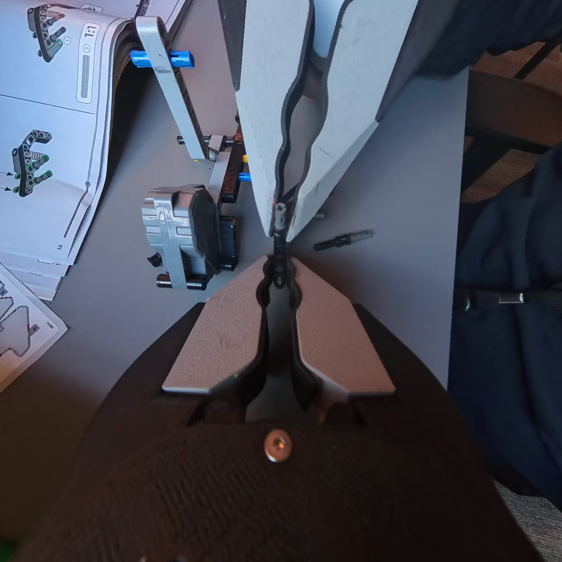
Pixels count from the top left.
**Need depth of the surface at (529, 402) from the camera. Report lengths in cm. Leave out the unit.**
18.3

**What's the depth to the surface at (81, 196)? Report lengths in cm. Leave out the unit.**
15.2

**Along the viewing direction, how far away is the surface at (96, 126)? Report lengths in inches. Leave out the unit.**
5.9

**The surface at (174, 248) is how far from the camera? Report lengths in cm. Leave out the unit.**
10.9

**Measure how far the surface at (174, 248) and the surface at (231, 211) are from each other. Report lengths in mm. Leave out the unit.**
63

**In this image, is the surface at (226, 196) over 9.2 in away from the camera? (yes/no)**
No.

